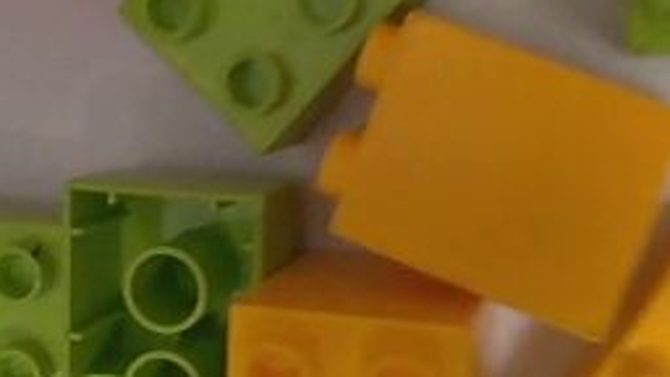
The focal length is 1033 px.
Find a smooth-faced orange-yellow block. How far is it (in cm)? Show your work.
Pixel: (511, 171)
Edge pixels: (363, 122), (652, 231)
Apparent size = √((652 - 363)² + (231 - 122)²) = 309 px
Actual size ≈ 3.9 cm
Distance from the camera = focal length × actual size / apparent size = 1033 × 3.9 / 309 = 13.0 cm
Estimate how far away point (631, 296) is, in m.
0.152
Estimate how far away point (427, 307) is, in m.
0.135
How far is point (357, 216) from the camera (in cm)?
13.7
